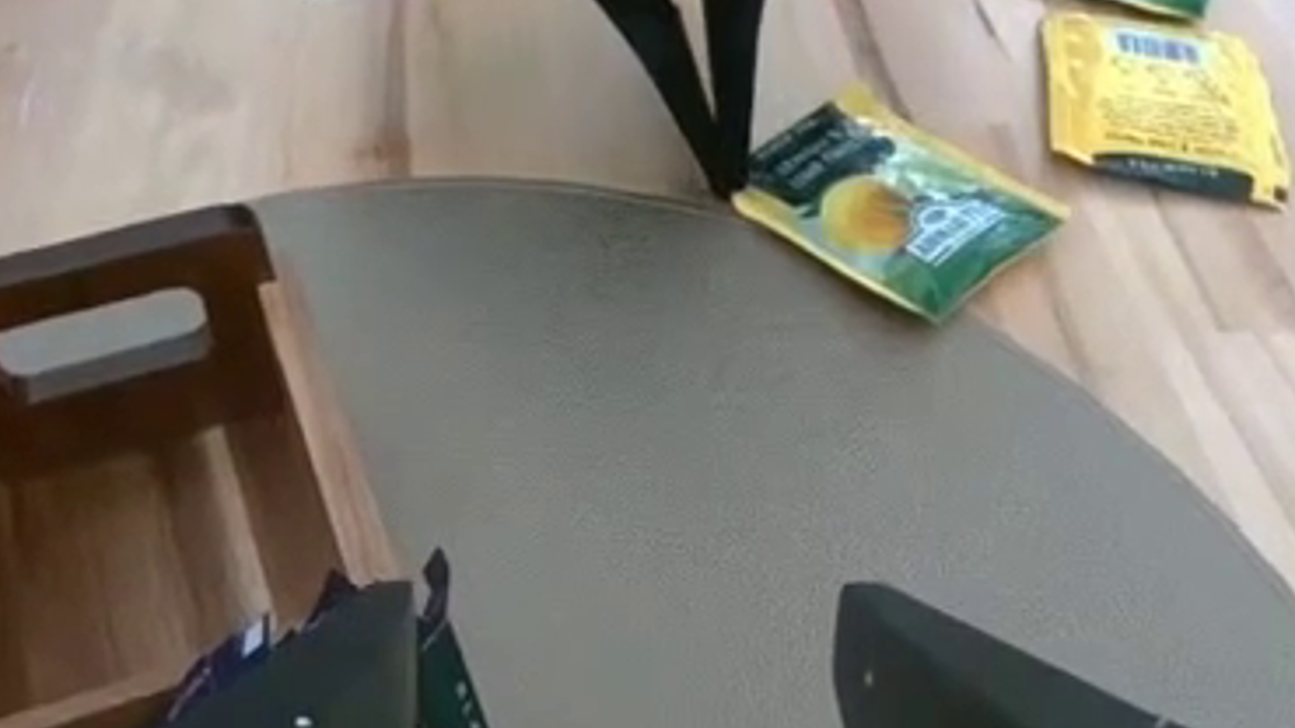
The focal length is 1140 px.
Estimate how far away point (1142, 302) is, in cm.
29.1
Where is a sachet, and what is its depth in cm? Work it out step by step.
Position in the image: (894, 204)
Opposite edges: (778, 137), (1001, 269)
Span in the image = sqrt((1001 - 778)^2 + (269 - 137)^2) = 259 px
Real span: about 7.1 cm
Distance from the camera = focal length * real span / span in the image = 1140 * 7.1 / 259 = 31.3 cm
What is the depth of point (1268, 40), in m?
0.356
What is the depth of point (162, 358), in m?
0.233
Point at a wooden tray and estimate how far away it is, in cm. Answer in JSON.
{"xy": [92, 484], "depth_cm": 24.3}
